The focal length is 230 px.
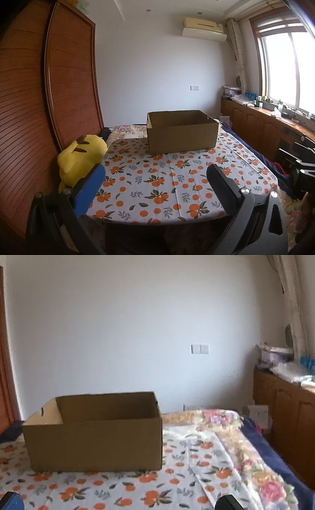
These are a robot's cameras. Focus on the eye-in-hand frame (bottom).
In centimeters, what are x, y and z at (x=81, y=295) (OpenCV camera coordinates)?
(-68.2, -85.8, 201.4)

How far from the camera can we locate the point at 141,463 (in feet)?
1.499

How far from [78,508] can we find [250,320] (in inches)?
89.09

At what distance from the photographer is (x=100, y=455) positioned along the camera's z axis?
0.444 meters

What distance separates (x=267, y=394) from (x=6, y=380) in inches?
81.21

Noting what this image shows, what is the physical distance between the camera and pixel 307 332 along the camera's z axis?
5.654ft

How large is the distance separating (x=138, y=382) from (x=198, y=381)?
22.73 inches

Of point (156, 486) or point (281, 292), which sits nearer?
point (156, 486)

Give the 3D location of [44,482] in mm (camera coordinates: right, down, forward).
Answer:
(-234, 203, 404)

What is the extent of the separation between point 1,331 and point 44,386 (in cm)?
109.2

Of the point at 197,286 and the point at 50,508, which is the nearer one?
the point at 50,508

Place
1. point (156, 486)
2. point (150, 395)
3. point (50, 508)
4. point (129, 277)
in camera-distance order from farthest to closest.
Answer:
point (129, 277) → point (150, 395) → point (156, 486) → point (50, 508)

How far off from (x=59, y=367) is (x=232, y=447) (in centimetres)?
176.7

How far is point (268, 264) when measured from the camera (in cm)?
202.2

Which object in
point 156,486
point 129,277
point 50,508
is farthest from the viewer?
point 129,277

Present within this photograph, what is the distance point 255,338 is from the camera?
85.54 inches

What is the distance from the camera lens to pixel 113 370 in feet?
7.134

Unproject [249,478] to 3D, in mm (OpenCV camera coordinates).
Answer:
(377, 355, 801)

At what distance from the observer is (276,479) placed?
30.72 inches

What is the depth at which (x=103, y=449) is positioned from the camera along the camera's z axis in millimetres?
441

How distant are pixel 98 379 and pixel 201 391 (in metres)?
1.016

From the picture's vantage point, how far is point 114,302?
6.727ft

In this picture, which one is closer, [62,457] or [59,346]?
[62,457]
